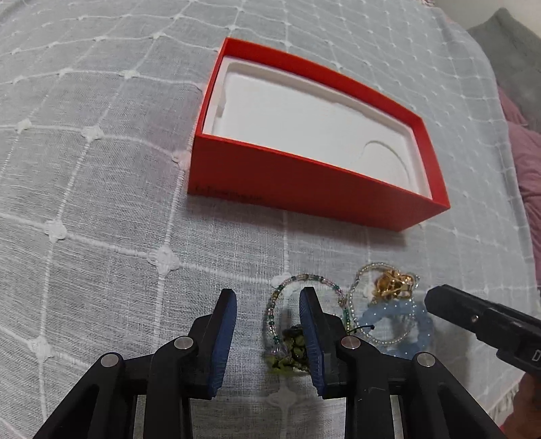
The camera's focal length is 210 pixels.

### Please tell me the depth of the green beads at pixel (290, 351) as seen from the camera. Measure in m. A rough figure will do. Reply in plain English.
It's roughly 0.12m from the lens.

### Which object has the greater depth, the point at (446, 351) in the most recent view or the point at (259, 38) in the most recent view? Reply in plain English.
the point at (259, 38) in the most recent view

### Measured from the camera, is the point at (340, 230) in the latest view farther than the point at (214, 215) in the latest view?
yes

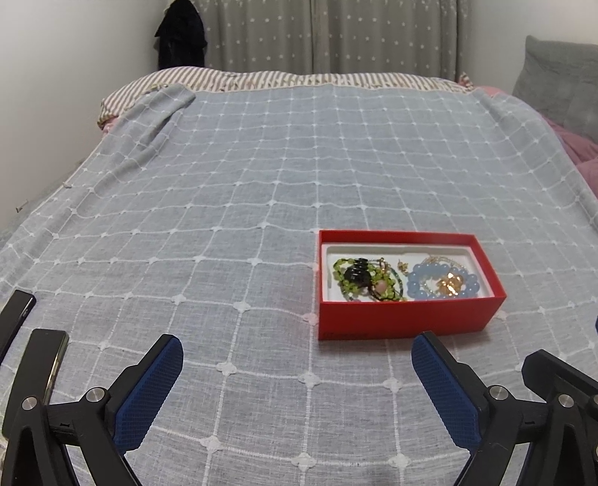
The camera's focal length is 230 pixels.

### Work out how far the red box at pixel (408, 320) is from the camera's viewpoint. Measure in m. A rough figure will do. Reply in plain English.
Its depth is about 0.22m.

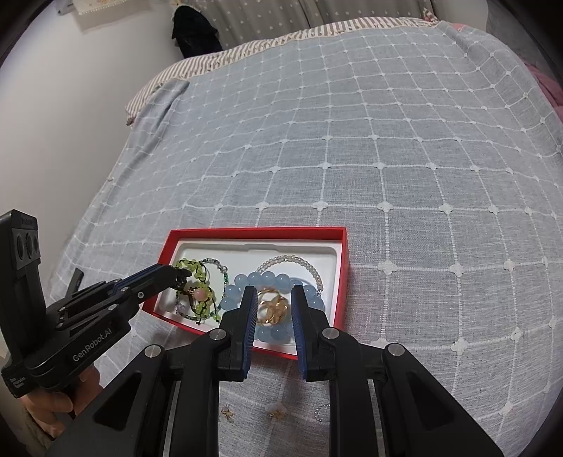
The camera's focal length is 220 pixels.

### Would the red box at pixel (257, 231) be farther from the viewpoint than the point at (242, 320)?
yes

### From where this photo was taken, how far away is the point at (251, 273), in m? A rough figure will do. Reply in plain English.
0.17m.

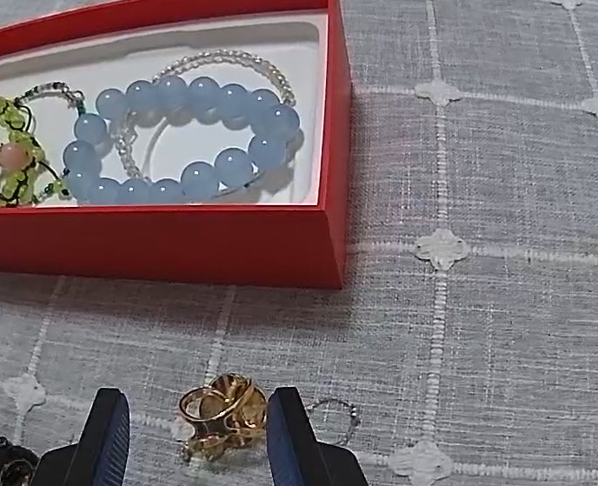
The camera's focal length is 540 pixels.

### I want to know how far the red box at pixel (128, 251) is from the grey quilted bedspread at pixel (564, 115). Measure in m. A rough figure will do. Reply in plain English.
Just about 0.18m.

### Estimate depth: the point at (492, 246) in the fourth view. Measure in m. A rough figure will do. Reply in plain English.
I'd say 0.17m.

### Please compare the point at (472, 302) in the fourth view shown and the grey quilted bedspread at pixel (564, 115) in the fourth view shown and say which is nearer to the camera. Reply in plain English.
The closer one is the point at (472, 302) in the fourth view shown.

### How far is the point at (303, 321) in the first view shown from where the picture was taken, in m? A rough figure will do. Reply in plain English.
That's 0.11m.

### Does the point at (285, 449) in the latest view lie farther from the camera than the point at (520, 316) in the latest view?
no

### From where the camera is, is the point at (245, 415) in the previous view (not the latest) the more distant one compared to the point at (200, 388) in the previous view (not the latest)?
yes

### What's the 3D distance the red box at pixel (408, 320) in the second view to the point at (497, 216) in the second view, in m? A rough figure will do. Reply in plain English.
It's about 0.34m.

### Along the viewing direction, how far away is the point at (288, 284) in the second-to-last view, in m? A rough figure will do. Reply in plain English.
It's about 0.16m away.

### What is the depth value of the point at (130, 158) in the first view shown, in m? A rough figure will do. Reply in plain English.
The point at (130, 158) in the first view shown sits about 0.14m away.

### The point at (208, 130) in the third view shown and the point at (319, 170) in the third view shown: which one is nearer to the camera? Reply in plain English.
The point at (319, 170) in the third view shown is closest.

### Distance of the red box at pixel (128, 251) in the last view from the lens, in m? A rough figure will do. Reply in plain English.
Maybe 0.17m.

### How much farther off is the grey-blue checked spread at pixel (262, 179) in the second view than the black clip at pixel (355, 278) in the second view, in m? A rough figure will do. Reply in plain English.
Estimated 0.26m.

